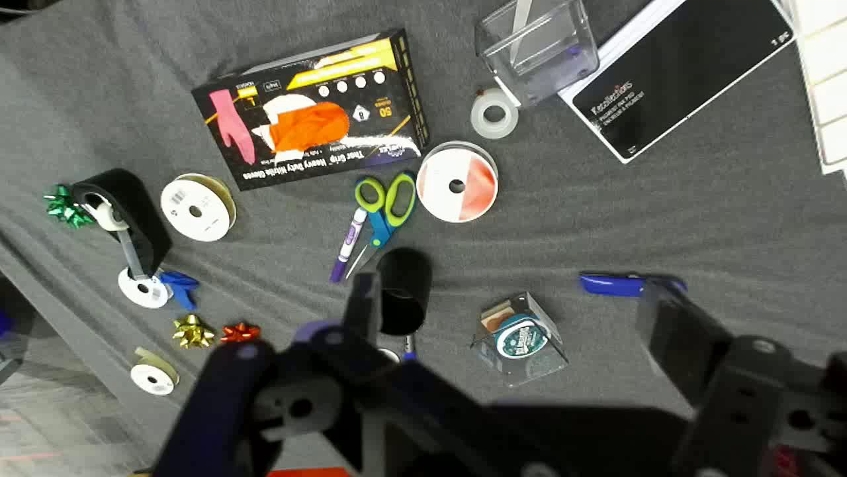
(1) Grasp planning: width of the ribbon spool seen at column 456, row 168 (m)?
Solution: around 0.102 m
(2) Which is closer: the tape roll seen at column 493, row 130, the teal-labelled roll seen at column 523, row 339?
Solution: the tape roll
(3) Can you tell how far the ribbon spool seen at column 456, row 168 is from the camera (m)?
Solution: around 0.592 m
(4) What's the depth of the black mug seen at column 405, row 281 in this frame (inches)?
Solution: around 24.7 in
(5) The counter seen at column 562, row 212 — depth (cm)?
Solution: around 63.0 cm
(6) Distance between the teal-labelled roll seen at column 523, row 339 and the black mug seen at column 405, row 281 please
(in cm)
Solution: around 19.7 cm
